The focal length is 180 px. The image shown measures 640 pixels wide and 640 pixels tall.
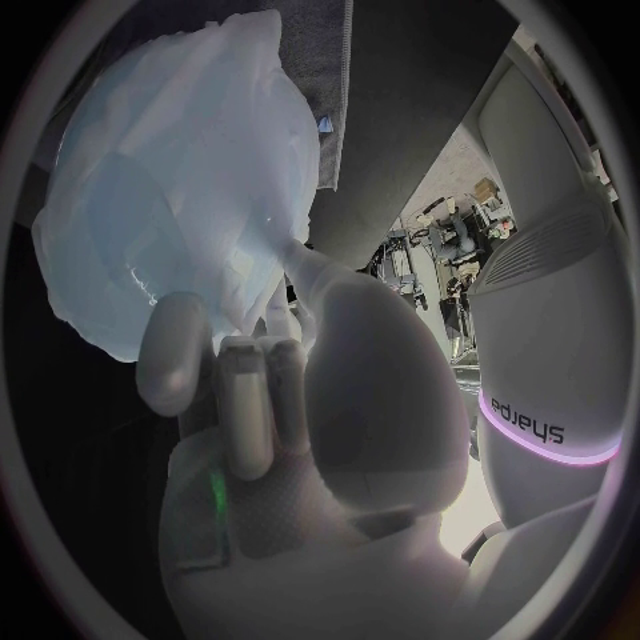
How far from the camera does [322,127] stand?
0.506 feet

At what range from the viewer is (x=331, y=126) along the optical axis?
155 mm
